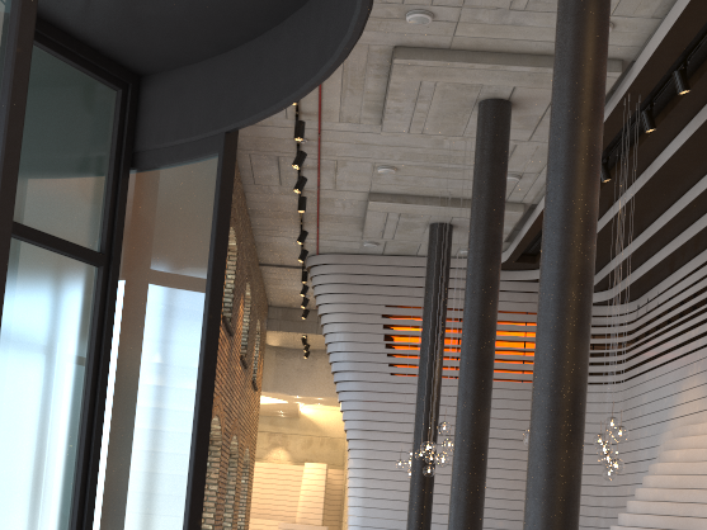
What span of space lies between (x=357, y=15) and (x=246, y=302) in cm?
1858

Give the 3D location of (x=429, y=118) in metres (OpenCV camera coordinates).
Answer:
(0.88, -1.72, 13.74)

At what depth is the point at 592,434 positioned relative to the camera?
779 inches

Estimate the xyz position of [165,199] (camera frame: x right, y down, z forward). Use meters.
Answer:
(-0.66, -0.23, 3.94)

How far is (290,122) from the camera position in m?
14.6

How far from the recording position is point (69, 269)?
3738 millimetres

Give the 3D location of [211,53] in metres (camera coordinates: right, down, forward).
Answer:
(-0.48, -0.71, 3.85)

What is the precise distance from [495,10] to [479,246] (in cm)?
263

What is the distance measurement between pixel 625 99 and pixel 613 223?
439 cm

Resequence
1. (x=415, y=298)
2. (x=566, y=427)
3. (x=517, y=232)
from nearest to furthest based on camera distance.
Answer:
1. (x=566, y=427)
2. (x=517, y=232)
3. (x=415, y=298)

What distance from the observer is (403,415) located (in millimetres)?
20778

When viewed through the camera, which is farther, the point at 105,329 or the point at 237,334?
the point at 237,334

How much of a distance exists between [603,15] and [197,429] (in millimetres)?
5924

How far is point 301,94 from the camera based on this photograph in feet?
11.1

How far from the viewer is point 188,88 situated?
3928 mm

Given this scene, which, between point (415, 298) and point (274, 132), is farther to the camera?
point (415, 298)

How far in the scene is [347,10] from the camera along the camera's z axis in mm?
3026

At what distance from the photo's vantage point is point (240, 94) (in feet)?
12.2

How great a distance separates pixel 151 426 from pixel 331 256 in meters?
17.6

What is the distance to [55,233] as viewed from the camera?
3.69 metres

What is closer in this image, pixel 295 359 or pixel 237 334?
pixel 237 334

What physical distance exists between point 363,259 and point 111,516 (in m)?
17.5

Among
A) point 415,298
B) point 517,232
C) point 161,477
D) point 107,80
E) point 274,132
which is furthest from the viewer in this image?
point 415,298
